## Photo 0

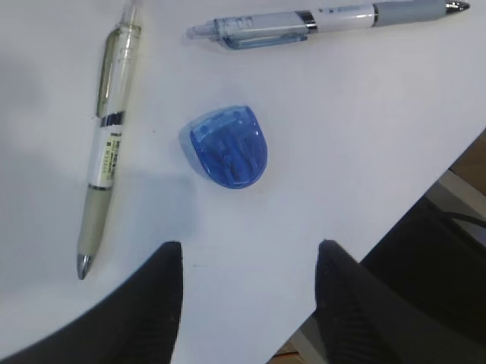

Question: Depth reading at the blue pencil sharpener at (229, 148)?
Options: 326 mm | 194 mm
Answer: 194 mm

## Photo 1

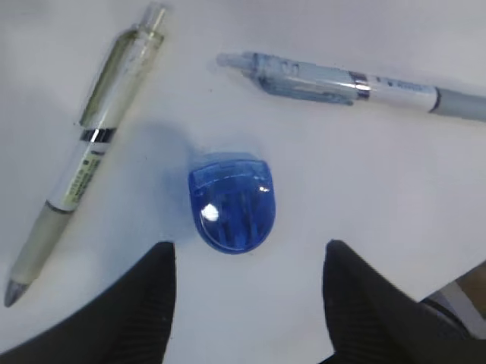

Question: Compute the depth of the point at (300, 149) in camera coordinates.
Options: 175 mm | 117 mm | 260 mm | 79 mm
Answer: 175 mm

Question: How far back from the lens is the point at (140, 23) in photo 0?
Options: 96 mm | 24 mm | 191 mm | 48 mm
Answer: 191 mm

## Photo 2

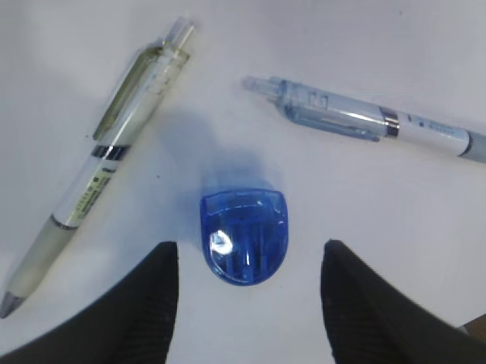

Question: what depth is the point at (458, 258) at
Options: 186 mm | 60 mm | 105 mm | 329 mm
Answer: 186 mm

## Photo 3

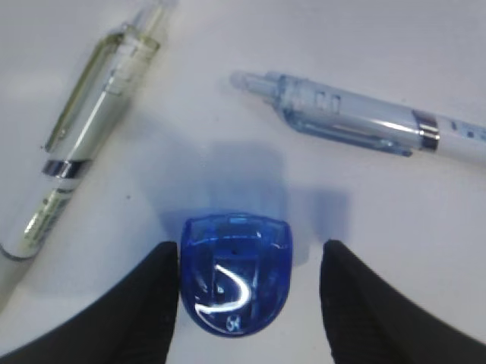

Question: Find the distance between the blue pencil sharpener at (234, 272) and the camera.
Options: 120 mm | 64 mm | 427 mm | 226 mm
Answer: 120 mm

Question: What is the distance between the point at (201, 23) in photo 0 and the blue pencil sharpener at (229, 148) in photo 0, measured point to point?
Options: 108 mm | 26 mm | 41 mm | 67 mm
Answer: 67 mm

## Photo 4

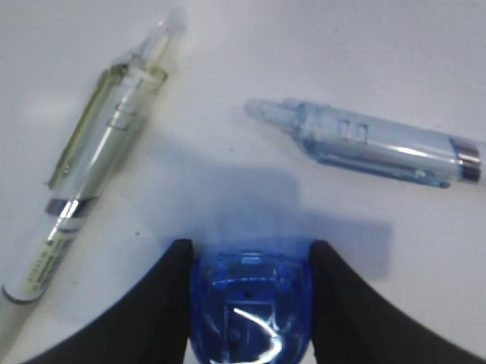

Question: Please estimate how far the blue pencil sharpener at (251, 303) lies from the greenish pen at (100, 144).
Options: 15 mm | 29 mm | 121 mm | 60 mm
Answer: 60 mm

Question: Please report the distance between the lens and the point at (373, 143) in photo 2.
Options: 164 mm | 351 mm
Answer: 164 mm

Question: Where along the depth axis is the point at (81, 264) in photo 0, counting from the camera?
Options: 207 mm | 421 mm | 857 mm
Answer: 207 mm

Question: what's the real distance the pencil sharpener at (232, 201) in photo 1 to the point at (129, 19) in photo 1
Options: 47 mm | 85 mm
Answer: 85 mm

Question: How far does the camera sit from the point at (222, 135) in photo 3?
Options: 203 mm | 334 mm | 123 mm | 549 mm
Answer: 123 mm

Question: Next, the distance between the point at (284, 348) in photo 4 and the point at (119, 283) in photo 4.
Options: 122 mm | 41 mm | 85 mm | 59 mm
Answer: 59 mm

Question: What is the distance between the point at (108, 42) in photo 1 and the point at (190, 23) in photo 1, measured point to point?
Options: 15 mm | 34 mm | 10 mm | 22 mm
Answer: 34 mm

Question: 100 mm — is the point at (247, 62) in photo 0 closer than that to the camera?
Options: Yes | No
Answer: No

